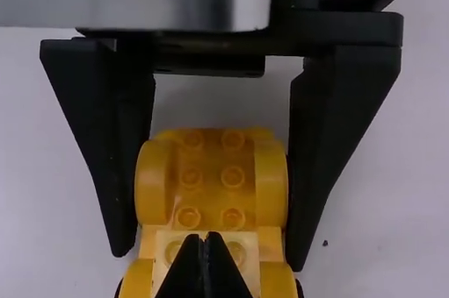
Q1. Report fingertip-to-yellow studded taxi at column 210, row 177 range. Give it in cm. Tell me briefly.
A1. Distance is 3.3 cm.

